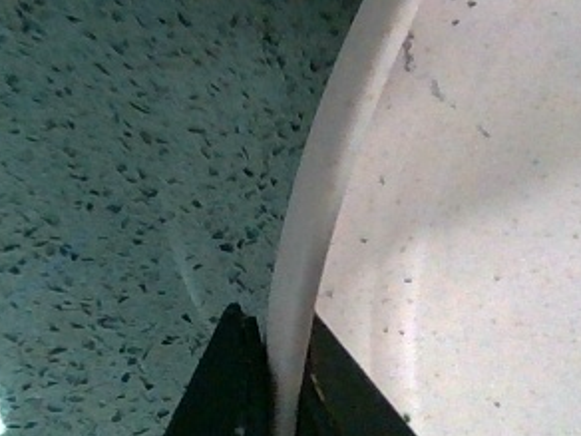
Operator: Given the spot at (343, 70) and the spot at (504, 20), return the one closer to the camera. Answer in a sentence.
Robot: Between the spot at (343, 70) and the spot at (504, 20), the lens is nearest to the spot at (343, 70).
Operator: nearer the camera? the spot at (265, 345) or the spot at (96, 387)
Answer in a sentence.
Robot: Between the spot at (265, 345) and the spot at (96, 387), the one more in the foreground is the spot at (265, 345).
Operator: Given 4 cm, is the spot at (299, 367) nearer the camera than that? Reply YES or NO.
Robot: NO.
Operator: The spot at (38, 403): less than 6.8 cm from camera? Reply YES or NO.
Robot: NO.
Operator: Work out how far the spot at (319, 146) is from the camera's viewpoint. Answer in a sentence.
Robot: From the lens, the spot at (319, 146) is about 8.4 cm away.
Operator: dist the spot at (299, 367) to the spot at (504, 20)? Answer in a sentence.
Robot: A string stretched from the spot at (299, 367) to the spot at (504, 20) would measure 6.4 cm.
